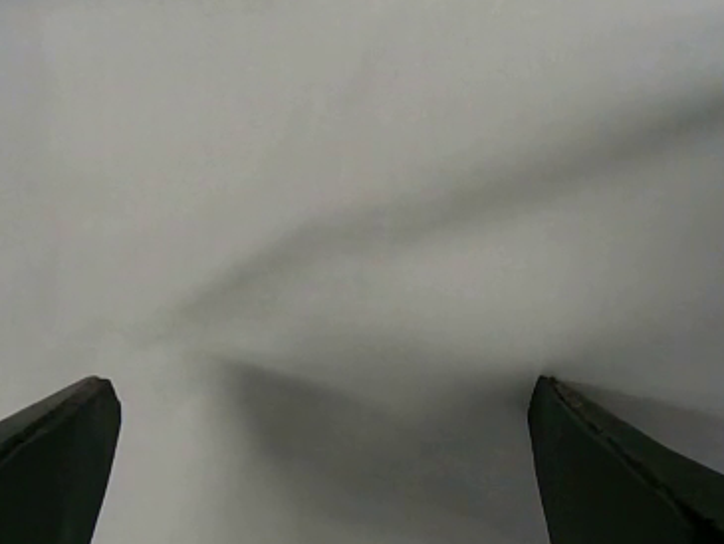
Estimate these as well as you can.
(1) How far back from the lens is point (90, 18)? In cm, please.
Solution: about 16.7 centimeters
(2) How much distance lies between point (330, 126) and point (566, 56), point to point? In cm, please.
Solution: about 4.5 centimeters
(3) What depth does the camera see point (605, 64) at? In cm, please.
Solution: about 12.8 centimeters
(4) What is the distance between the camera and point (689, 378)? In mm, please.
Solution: about 134 millimeters
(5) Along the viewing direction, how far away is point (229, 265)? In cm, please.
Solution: about 16.8 centimeters
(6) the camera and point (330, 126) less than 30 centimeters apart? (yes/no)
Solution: yes
